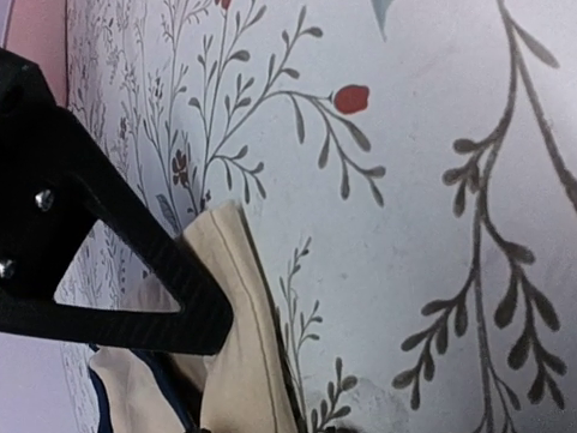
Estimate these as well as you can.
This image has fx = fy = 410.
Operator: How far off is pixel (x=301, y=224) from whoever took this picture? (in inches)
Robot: roughly 4.1 in
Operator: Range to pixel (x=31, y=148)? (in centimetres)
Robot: roughly 9.4 cm
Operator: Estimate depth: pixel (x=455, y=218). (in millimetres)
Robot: roughly 71 mm
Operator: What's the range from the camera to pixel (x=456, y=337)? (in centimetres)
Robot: roughly 7.0 cm
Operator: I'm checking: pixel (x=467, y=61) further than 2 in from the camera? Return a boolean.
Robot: true
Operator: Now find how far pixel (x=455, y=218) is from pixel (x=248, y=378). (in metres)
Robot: roughly 0.069 m
